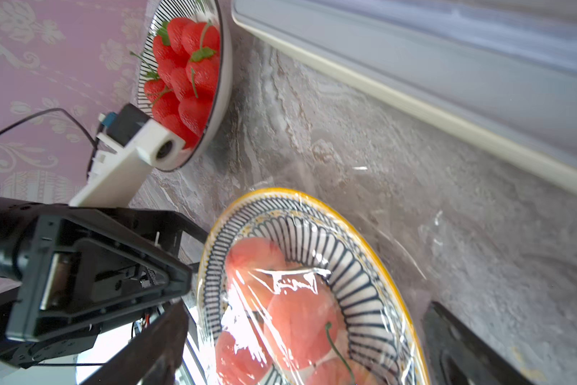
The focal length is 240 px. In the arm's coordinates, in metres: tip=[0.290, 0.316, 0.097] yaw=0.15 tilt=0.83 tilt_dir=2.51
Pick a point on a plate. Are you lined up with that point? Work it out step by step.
Plate: pixel (317, 239)
Going straight down, the gripper lands at: (370, 276)
Gap right in the image ≈ -0.041 m
Gap up in the image ≈ 0.016 m
Image right, in the arm's axes = (cos(yaw), sin(yaw)) = (cos(0.15), sin(0.15)) = (0.989, 0.149)
Image up, in the arm's axes = (-sin(yaw), cos(yaw)) = (-0.149, 0.989)
Move = gap right × image right + gap up × image up = -0.041 × (0.989, 0.149) + 0.016 × (-0.149, 0.989) = (-0.043, 0.010) m
New position = tip + move = (0.290, 0.316) + (-0.043, 0.010) = (0.247, 0.326) m
Distance to move = √((-0.043)² + 0.010²) = 0.044 m
Lined up (within 0.02 m)? 0.044 ≥ 0.02, so no
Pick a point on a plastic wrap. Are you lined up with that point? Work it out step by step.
Plastic wrap: pixel (307, 329)
Going straight down, the gripper lands at: (370, 276)
Gap right in the image ≈ -0.030 m
Gap up in the image ≈ -0.029 m
Image right, in the arm's axes = (cos(yaw), sin(yaw)) = (cos(0.15), sin(0.15)) = (0.989, 0.149)
Image up, in the arm's axes = (-sin(yaw), cos(yaw)) = (-0.149, 0.989)
Move = gap right × image right + gap up × image up = -0.030 × (0.989, 0.149) + (-0.029) × (-0.149, 0.989) = (-0.025, -0.033) m
New position = tip + move = (0.290, 0.316) + (-0.025, -0.033) = (0.265, 0.283) m
Distance to move = √((-0.025)² + (-0.033)²) = 0.041 m
Lined up (within 0.02 m)? 0.041 ≥ 0.02, so no
